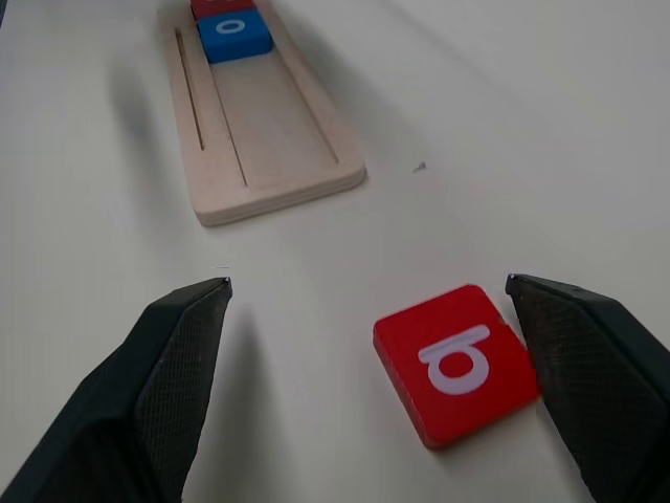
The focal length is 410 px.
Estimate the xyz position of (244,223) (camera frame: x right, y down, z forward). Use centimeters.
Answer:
(-3.1, -1.0, 14.9)

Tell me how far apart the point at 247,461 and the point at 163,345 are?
1.97 inches

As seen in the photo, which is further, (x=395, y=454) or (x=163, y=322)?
(x=395, y=454)

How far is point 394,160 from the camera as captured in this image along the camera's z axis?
0.545ft

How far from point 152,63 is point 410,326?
19.9 cm

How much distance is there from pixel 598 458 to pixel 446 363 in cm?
3.5

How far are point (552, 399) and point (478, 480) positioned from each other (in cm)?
2.9

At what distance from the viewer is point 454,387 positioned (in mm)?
94

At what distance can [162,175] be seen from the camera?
0.165m

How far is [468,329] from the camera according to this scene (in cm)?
10.2

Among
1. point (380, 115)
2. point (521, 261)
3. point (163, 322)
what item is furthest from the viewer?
point (380, 115)

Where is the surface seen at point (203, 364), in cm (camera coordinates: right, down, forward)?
(-2.5, 2.2, 8.2)

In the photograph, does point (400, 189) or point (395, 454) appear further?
point (400, 189)

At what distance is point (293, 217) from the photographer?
5.94 inches

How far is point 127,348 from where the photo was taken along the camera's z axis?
0.210ft

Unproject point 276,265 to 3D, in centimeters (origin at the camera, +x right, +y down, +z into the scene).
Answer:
(-1.8, 0.5, 13.8)

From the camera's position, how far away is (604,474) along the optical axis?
0.068m

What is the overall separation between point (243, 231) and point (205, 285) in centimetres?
5.7

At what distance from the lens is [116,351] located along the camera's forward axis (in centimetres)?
6.4

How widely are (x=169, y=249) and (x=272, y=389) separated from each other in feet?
0.210

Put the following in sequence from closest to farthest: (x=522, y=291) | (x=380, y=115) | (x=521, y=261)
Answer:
(x=522, y=291) → (x=521, y=261) → (x=380, y=115)

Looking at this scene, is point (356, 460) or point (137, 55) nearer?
point (356, 460)

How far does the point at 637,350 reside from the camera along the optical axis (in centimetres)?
6.3
